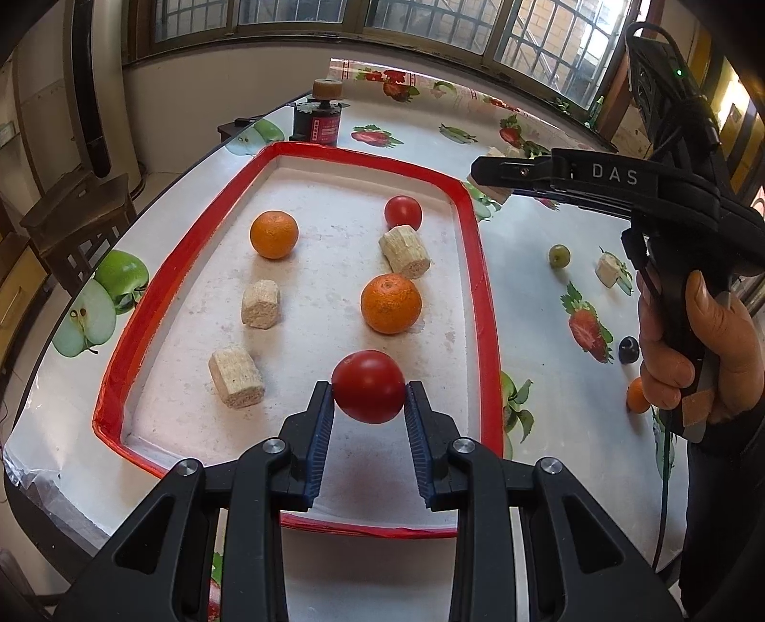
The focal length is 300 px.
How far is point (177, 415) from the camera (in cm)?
13.0
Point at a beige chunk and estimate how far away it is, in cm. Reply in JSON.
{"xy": [237, 379], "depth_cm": 12.6}
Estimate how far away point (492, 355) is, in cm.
16.2
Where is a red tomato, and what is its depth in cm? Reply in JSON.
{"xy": [367, 381], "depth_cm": 11.4}
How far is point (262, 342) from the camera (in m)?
0.165
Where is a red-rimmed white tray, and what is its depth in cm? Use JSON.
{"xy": [160, 411], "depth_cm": 12.8}
